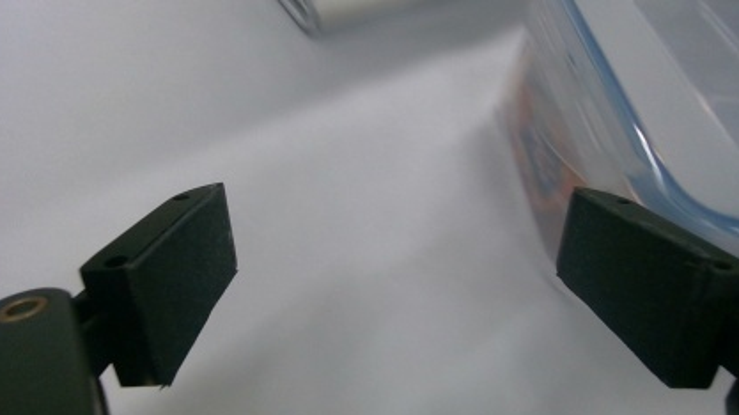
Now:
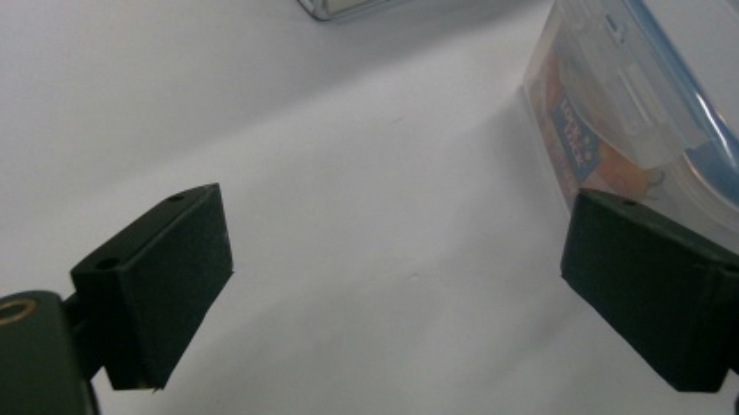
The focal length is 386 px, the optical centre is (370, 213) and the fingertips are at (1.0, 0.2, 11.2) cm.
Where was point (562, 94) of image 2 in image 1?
[531, 117]
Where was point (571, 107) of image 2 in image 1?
[537, 129]
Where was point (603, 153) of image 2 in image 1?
[563, 172]
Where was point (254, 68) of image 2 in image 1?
[248, 77]
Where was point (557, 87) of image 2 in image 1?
[527, 110]
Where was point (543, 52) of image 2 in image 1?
[517, 78]
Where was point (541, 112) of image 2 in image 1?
[513, 132]
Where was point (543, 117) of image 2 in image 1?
[514, 137]
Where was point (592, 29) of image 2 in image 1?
[556, 63]
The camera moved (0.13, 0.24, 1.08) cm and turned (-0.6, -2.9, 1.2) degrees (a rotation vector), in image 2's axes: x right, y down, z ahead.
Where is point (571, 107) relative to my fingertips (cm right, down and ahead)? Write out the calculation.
Match in image 1: (537, 129)
Lens distortion: small
With the camera's turn undone = (537, 129) rotated by (0.6, 2.9, -1.2) degrees = (559, 119)
Disparity in x = 559 - 571 = -12 px
Pixels from centre = 559 - 370 = 189 px
Depth = (focal length · move right - pixels from centre · move ahead) / disparity = (386 · 0.13 - 189 · 1.08) / (-12) = (50.18 - 204.12) / (-12) = -153.94 / (-12) = 12.8 cm
Right of the camera = (x - centre x) · depth / focal length = (571 - 370) · 12.8 / 386 = 6.7 cm
Down from the camera = (y - centre y) · depth / focal length = (107 - 213) · 12.8 / 386 = -3.5 cm
From the fingertips = (right, down, depth) - fingertips = (6.7, -3.5, 12.8) - (1.0, 0.2, 11.2) = (5.7, -3.7, 1.6) cm
Between the fingers? no
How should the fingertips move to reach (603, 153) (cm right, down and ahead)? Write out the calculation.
Match in image 1: (563, 172)
Lens distortion: small
With the camera's turn undone = (563, 172) rotated by (0.6, 2.9, -1.2) degrees = (587, 162)
Disparity in x = 587 - 603 = -16 px
Pixels from centre = 587 - 370 = 217 px
Depth = (focal length · move right - pixels from centre · move ahead) / disparity = (386 · 0.13 - 217 · 1.08) / (-16) = (50.18 - 234.36) / (-16) = -184.18 / (-16) = 11.5 cm
Right of the camera = (x - centre x) · depth / focal length = (603 - 370) · 11.5 / 386 = 6.9 cm
Down from the camera = (y - centre y) · depth / focal length = (153 - 213) · 11.5 / 386 = -1.8 cm
From the fingertips = (right, down, depth) - fingertips = (6.9, -1.8, 11.5) - (1.0, 0.2, 11.2) = (5.9, -2.0, 0.3) cm
Between the fingers? no
